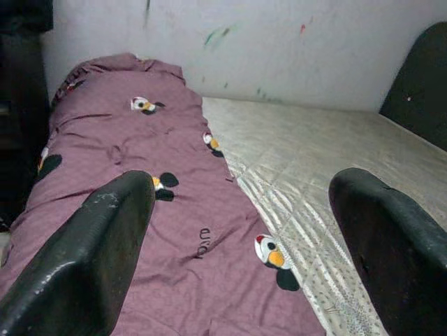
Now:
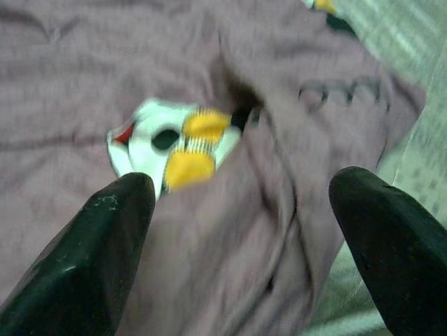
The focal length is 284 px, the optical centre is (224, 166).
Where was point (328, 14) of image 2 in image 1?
[277, 269]
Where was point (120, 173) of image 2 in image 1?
out of view
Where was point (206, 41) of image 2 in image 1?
[197, 313]
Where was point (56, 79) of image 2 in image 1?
out of view
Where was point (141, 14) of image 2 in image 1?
[154, 291]
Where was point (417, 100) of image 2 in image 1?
out of view
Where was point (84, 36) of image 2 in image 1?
[119, 326]
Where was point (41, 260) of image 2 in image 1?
on the gripper
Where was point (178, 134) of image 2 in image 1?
out of view
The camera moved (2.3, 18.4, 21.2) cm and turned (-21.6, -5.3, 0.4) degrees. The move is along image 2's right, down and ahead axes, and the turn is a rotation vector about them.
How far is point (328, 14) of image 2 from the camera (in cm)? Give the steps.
In image 1: (277, 269)
Lens distortion: small
Without the rotation = (277, 269) rotated by (21.6, 5.3, -0.4) degrees = (301, 158)
Disparity in y = 158 − 14 = 144 px
Pixels from centre = 158 − 166 = -8 px
Depth = (focal length × move down − pixels from centre × move ahead) ÷ disparity = (284 × 18.4 − (-8) × 21.2) ÷ 144 = (5225.6 − (-169.6)) ÷ 144 = 5395.2 ÷ 144 = 37.5 cm
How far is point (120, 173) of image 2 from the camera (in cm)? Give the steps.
In image 1: out of view, so can't triangulate
Estimated depth ≈ 18.7 cm
